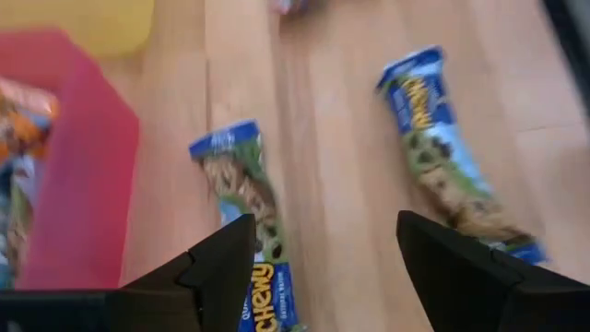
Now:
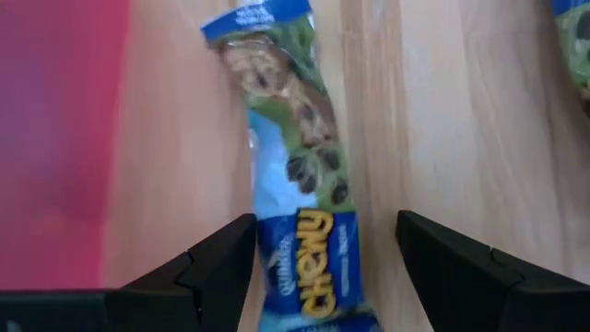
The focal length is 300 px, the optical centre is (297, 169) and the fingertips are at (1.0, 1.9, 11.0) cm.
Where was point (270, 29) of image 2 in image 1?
[232, 150]
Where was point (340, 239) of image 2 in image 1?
[279, 281]
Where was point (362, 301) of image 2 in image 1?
[297, 322]
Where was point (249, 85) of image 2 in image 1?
[219, 187]
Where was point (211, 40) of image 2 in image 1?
[195, 156]
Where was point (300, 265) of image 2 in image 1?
[254, 299]
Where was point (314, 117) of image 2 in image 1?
[260, 204]
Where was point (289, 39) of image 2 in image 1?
[243, 155]
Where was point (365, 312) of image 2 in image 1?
[298, 329]
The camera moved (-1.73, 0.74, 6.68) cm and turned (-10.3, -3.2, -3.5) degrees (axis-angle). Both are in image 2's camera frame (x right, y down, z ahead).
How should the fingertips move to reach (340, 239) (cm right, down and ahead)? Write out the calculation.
Same point in image 1: (279, 281)
Lens distortion: small
With the camera's turn undone = (279, 281) rotated by (10.3, 3.2, 3.5) degrees = (291, 222)
Parallax in x = 291 - 340 = -49 px
Pixels from centre = 291 - 297 = -6 px
Depth = (focal length * move right - pixels from centre * move ahead) / parallax = (300 * (-1.73) - (-6) * 6.68) / (-49) = (-519 - (-40.08)) / (-49) = -478.92 / (-49) = 9.8 cm
Right of the camera = (x - centre x) * depth / focal length = (340 - 297) * 9.8 / 300 = 1.4 cm
Down from the camera = (y - centre y) * depth / focal length = (239 - 169) * 9.8 / 300 = 2.3 cm
Offset = (right, down, depth) - fingertips = (1.4, 2.3, 9.8) - (1.0, 1.9, 11.0) = (0.4, 0.4, -1.2) cm
Would closing now pinch that exact spot? yes
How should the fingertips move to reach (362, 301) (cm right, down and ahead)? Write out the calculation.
Same point in image 1: (297, 322)
Lens distortion: small
With the camera's turn undone = (297, 322) rotated by (10.3, 3.2, 3.5) degrees = (306, 259)
Parallax in x = 306 - 362 = -56 px
Pixels from centre = 306 - 297 = 9 px
Depth = (focal length * move right - pixels from centre * move ahead) / parallax = (300 * (-1.73) - 9 * 6.68) / (-56) = (-519 - 60.12) / (-56) = -579.12 / (-56) = 10.3 cm
Right of the camera = (x - centre x) * depth / focal length = (362 - 297) * 10.3 / 300 = 2.2 cm
Down from the camera = (y - centre y) * depth / focal length = (301 - 169) * 10.3 / 300 = 4.5 cm
Offset = (right, down, depth) - fingertips = (2.2, 4.5, 10.3) - (1.0, 1.9, 11.0) = (1.2, 2.6, -0.7) cm
Would closing now pinch that exact spot? no
